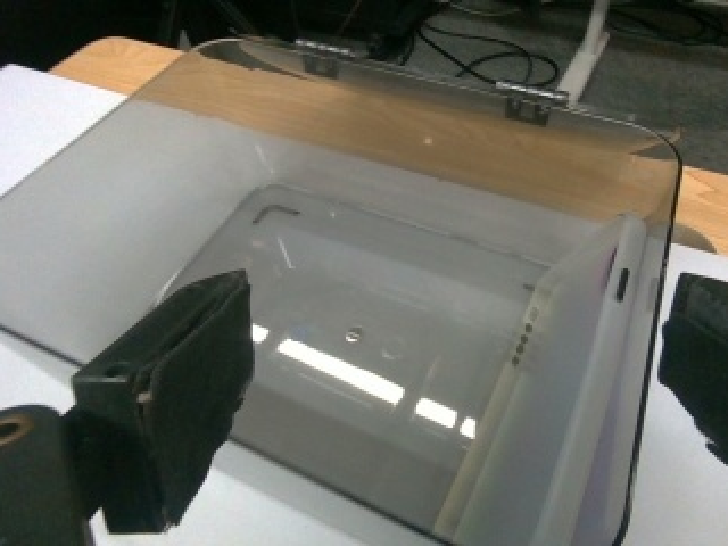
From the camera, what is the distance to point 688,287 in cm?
8.2

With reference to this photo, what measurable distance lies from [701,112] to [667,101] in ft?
0.311

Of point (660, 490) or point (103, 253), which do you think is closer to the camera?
point (660, 490)

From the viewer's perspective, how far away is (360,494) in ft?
0.691

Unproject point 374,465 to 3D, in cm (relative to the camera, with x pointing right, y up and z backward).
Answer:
(0.5, -8.5, -21.8)

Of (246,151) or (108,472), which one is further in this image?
(246,151)

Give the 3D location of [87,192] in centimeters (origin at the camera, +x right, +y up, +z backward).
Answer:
(-11.9, 3.5, -22.4)

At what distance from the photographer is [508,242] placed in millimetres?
283

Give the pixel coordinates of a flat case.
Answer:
[574,376]

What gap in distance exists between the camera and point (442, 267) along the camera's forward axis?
27.8cm

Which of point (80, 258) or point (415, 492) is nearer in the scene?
point (415, 492)

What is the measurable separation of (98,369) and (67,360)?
4.24 inches

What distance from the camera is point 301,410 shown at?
23.6 cm

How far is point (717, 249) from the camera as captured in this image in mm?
292

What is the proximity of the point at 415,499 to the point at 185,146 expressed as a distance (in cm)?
20.7

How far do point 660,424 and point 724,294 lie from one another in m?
0.168

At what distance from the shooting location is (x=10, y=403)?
255mm

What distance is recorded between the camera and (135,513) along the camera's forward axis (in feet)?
0.221
